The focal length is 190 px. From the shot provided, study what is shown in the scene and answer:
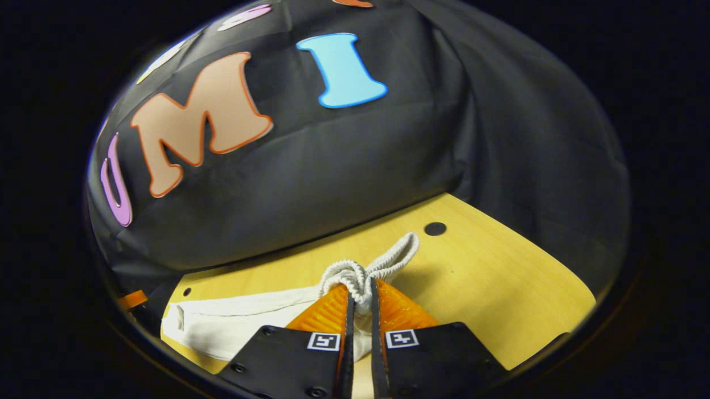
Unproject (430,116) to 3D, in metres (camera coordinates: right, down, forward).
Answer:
(0.184, -0.234, 0.382)

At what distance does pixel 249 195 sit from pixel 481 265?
477 millimetres

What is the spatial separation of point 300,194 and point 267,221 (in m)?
0.107

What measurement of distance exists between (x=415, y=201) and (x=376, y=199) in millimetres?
122

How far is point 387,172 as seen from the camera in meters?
0.406

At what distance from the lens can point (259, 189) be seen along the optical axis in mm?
340

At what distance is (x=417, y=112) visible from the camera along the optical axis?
1.211ft

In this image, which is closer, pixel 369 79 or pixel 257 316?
pixel 257 316

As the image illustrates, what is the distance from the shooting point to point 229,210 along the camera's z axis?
33.4 cm

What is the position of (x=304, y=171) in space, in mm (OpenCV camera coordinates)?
(-100, -65, 352)

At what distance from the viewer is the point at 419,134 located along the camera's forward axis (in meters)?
0.391

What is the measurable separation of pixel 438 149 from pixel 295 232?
0.429 meters

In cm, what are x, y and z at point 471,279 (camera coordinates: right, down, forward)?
(19.4, 15.0, 23.0)

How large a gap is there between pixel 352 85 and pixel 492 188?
0.579m

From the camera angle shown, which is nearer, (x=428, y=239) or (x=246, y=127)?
(x=246, y=127)

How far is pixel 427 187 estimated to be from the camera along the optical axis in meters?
0.465

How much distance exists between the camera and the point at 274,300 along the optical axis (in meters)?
0.284

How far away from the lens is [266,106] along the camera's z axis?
0.285 meters

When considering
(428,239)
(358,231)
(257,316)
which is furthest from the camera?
(358,231)

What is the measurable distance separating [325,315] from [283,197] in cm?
31.6

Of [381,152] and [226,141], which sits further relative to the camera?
[381,152]

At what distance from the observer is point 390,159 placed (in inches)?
15.47

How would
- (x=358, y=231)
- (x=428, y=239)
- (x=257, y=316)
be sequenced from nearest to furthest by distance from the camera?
(x=257, y=316) → (x=428, y=239) → (x=358, y=231)
